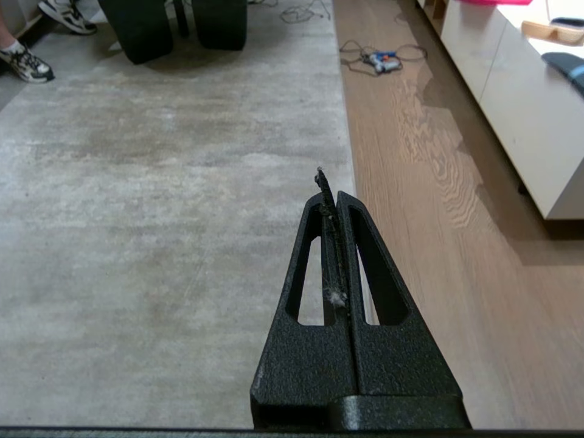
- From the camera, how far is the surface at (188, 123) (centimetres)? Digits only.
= 157.1
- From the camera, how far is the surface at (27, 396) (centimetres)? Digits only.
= 86.3
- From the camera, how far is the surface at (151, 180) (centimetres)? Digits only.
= 133.8
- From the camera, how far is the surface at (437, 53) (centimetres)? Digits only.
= 195.7
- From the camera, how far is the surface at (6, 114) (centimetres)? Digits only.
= 165.2
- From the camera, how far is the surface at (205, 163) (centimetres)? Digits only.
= 139.3
